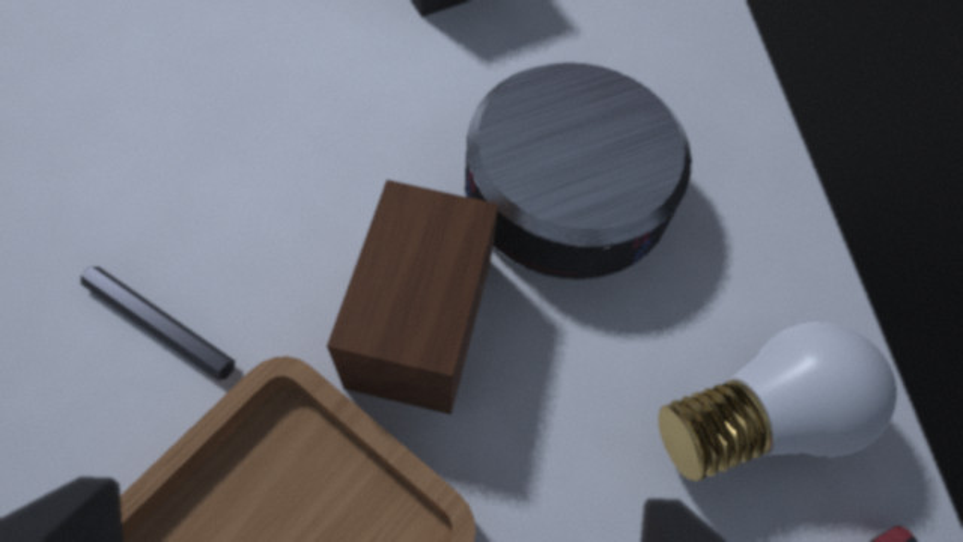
Question: Work out how much the end effector should move sideways and vertically to point at the can at <577, 169>.
Answer: About 4.7 cm to the right and 3.5 cm up.

Question: Left of the end effector or right of it, where's the bulb at <786, 404>?
Answer: Right.

Question: Measure the gap from the fingertips to the block at <414, 297>.
Answer: Distance is 14.0 cm.

